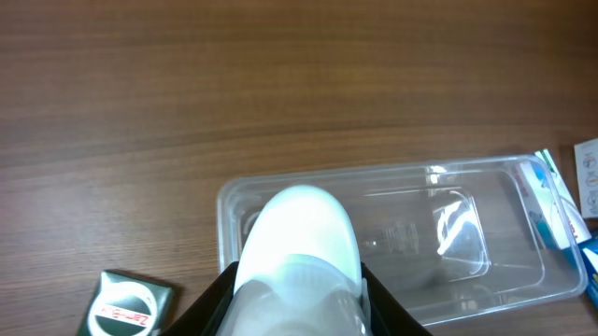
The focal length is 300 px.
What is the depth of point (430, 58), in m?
0.436
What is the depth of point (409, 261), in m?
0.346
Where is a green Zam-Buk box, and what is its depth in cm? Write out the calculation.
Position in the image: (129, 303)
Edges: (91, 302), (161, 320)
Apparent size = √((161 − 91)² + (320 − 302)²) = 72 px
True size ≈ 6.4 cm
Depth = focal length × true size ÷ apparent size = 300 × 6.4 ÷ 72 = 26.7 cm
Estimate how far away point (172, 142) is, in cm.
34.8
